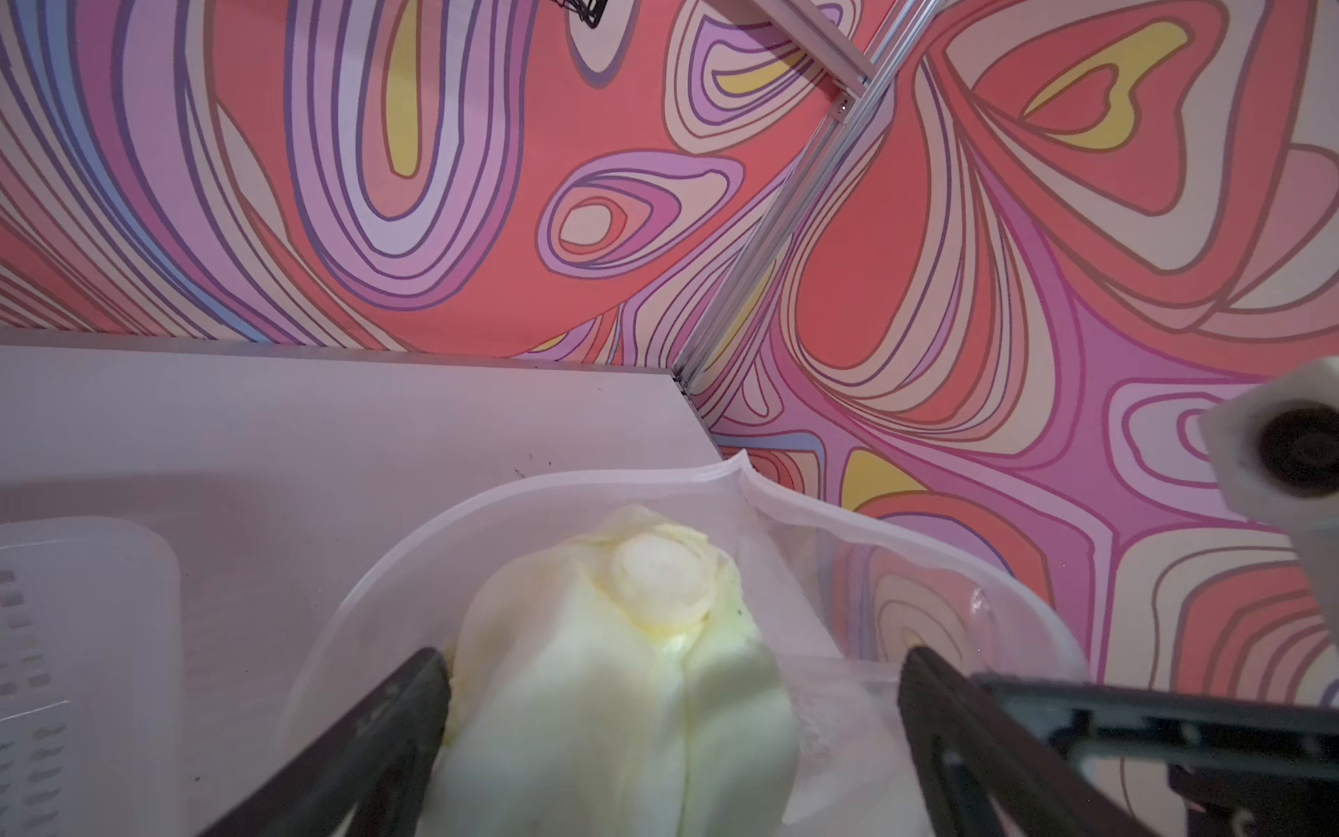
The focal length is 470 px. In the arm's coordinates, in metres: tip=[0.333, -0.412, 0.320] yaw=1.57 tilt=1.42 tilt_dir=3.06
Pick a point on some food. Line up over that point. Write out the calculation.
Food: at (625, 727)
Going straight down, the gripper lands at: (669, 681)
Gap right in the image ~ -0.007 m
Gap up in the image ~ -0.008 m
Image right, in the arm's axes = (cos(yaw), sin(yaw)) = (cos(1.57), sin(1.57)) = (0.001, 1.000)
Image up, in the arm's axes = (-sin(yaw), cos(yaw)) = (-1.000, 0.001)
Move = gap right * image right + gap up * image up = -0.007 * (0.001, 1.000) + (-0.008) * (-1.000, 0.001) = (0.008, -0.007) m
Target = tip + move = (0.333, -0.412) + (0.008, -0.007) = (0.341, -0.419) m
Length of the move = sqrt(0.008**2 + (-0.007)**2) = 0.011 m
Already lined up (within 0.02 m)? 0.011 < 0.02, so yes
